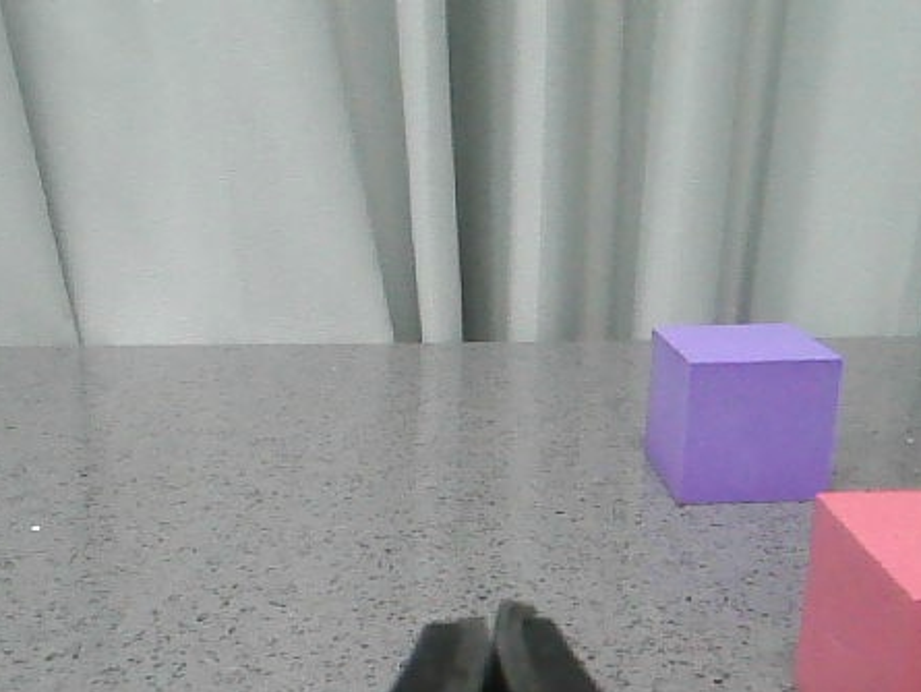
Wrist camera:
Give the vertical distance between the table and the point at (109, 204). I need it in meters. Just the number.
0.086
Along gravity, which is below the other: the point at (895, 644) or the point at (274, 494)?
point at (274, 494)
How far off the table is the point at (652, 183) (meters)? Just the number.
0.096
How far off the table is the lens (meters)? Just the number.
0.165
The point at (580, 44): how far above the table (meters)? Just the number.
0.178
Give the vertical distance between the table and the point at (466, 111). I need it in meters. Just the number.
0.139
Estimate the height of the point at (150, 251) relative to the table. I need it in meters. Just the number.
0.058
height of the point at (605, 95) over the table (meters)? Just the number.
0.148
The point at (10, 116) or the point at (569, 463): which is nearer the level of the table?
point at (569, 463)
